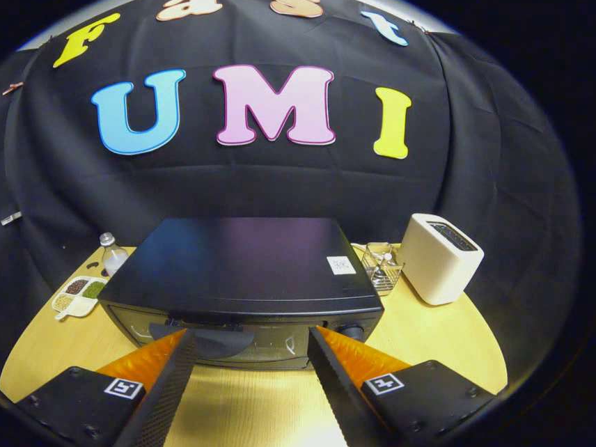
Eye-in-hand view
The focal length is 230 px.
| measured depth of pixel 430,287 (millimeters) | 443 |
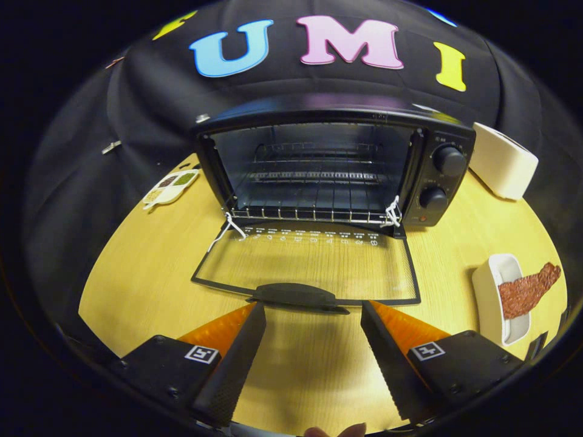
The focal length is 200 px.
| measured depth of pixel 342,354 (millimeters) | 161 |
